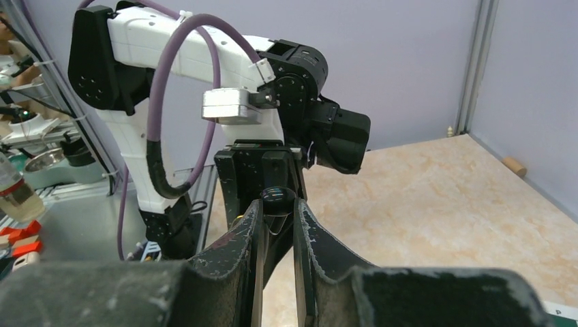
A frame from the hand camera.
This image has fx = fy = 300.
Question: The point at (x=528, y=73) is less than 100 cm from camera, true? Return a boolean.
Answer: true

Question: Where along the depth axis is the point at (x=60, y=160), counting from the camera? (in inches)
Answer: 38.8

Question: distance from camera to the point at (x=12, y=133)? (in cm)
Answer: 120.3

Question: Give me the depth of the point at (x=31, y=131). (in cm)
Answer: 121.6

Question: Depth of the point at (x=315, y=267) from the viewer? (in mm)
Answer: 71

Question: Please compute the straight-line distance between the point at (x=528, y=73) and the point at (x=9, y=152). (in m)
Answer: 1.796

